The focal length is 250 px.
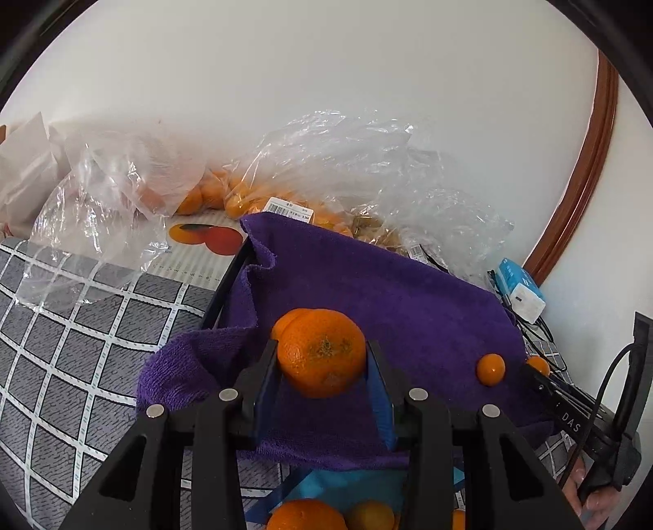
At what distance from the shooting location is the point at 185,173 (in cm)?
22.5

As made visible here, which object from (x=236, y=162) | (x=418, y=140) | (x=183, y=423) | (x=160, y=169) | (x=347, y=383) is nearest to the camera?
(x=183, y=423)

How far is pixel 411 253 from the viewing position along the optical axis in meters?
0.302

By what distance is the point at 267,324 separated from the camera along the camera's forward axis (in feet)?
0.583

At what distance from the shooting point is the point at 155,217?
0.520 feet

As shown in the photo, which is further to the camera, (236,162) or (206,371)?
(236,162)

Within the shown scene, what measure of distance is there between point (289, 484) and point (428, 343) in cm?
18.0

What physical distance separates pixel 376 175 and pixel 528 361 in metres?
0.304

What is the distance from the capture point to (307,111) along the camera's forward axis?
29.5 centimetres

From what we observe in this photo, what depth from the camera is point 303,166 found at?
30.0 cm

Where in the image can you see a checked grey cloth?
[69, 326]

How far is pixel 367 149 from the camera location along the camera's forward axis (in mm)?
298

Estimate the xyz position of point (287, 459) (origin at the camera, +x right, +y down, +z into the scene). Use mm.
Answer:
(-18, 91, 106)

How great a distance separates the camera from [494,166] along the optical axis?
1.159ft

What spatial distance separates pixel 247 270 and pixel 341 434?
126 mm

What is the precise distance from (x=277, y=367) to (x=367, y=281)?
18.0cm

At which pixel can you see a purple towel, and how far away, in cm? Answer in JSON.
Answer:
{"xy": [392, 298], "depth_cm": 26.3}

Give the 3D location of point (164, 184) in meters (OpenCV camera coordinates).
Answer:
(-0.154, -0.096, 0.196)

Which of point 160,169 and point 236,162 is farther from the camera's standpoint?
point 236,162
